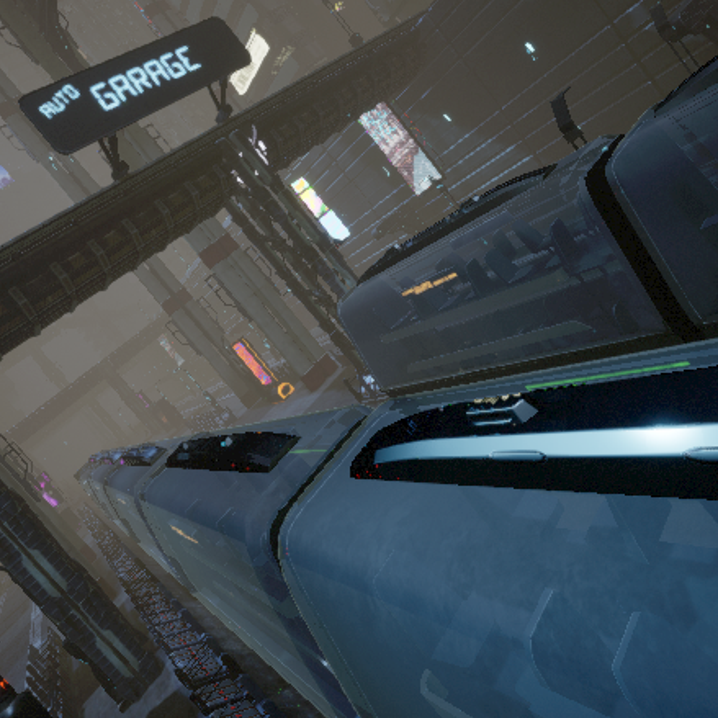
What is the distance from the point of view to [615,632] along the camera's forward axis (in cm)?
430

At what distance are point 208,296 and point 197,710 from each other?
180ft

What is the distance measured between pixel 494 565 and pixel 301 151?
20478mm

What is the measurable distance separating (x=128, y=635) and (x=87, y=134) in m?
14.3

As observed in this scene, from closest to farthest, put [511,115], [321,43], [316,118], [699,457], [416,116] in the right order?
[699,457] < [316,118] < [511,115] < [416,116] < [321,43]

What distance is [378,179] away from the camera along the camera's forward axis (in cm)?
3381

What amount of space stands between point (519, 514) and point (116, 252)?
15.4 m

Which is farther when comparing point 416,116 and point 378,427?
point 416,116

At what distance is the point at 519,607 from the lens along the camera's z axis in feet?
16.5

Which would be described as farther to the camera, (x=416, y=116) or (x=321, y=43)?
(x=321, y=43)

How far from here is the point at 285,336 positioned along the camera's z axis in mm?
29546

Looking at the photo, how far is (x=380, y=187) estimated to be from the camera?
34.2 m

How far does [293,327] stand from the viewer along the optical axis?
98.1 feet

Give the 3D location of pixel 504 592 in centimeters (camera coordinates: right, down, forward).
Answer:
(129, 209, 526)

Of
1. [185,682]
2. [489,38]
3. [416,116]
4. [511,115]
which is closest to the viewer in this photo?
[185,682]

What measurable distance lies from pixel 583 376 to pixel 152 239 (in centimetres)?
1404

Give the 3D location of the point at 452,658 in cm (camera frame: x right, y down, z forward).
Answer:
(67, 223, 438)

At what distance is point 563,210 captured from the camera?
87.6 feet

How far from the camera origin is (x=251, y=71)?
48941 mm

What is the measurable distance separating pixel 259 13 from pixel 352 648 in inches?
2080

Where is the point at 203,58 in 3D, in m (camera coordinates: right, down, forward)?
(-5.23, -10.13, 16.06)

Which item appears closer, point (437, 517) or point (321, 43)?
point (437, 517)

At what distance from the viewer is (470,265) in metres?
11.0
